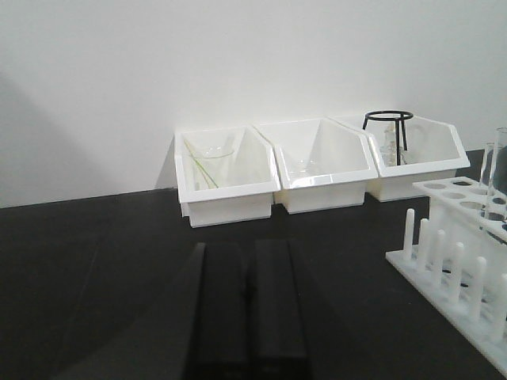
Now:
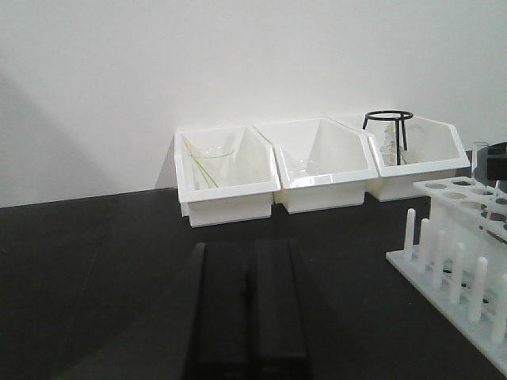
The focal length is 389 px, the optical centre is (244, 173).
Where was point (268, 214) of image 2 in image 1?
[269, 215]
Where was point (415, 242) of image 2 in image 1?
[414, 242]
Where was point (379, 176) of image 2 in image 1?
[379, 176]
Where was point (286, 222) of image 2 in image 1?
[286, 223]
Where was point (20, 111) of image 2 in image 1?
[20, 111]
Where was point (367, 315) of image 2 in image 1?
[367, 315]
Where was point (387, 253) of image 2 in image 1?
[387, 253]
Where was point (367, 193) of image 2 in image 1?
[367, 193]
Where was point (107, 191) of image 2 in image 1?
[107, 192]
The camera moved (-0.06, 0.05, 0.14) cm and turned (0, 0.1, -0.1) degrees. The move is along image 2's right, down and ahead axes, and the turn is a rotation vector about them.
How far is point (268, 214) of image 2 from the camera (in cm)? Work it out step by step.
Same point in image 1: (269, 215)
Lens distortion: small
With the camera's turn undone = (269, 215) rotated by (0, -0.1, 0.1) degrees = (268, 215)
Disparity in y = 215 - 214 = 1 px, too small to triangulate
Depth: about 63.0 cm
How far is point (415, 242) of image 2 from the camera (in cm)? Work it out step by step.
Same point in image 1: (414, 242)
Lens distortion: small
With the camera's turn undone = (414, 242) rotated by (0, -0.1, 0.1) degrees = (413, 242)
Disparity in x = 413 - 415 = -2 px, too small to triangulate
Depth: about 52.2 cm
